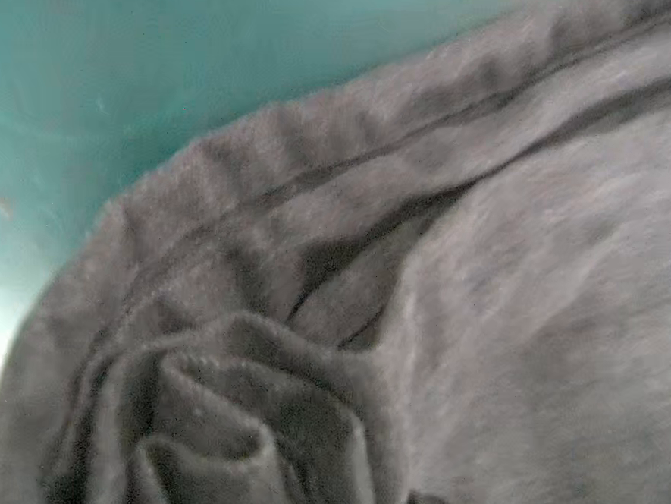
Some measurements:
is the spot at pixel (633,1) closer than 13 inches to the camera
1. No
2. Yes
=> 2
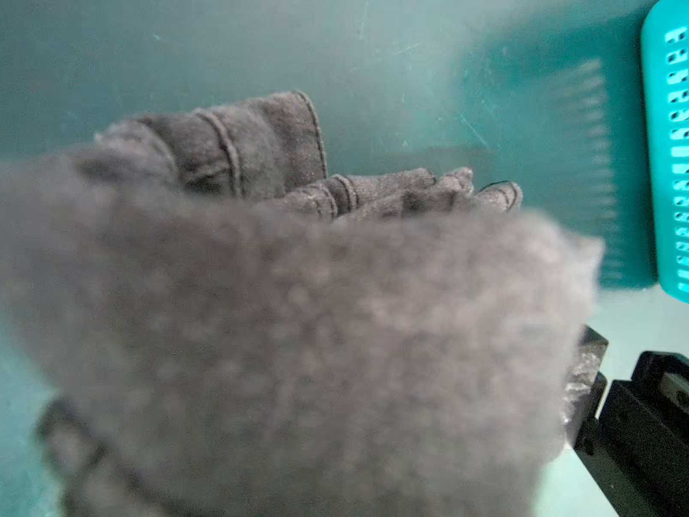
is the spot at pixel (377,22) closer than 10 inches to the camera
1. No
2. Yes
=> 2
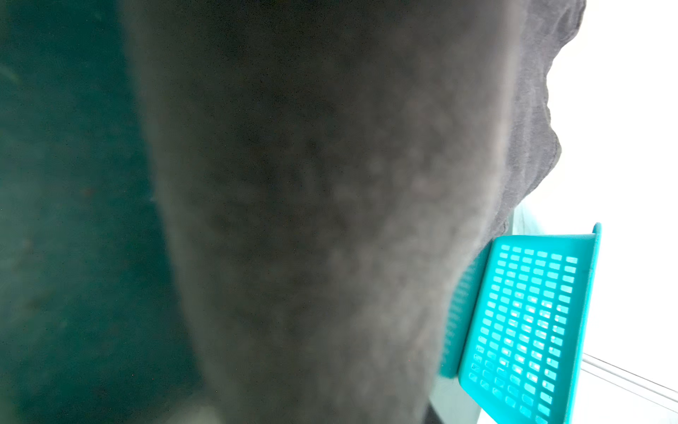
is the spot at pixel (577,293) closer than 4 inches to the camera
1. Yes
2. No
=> 2
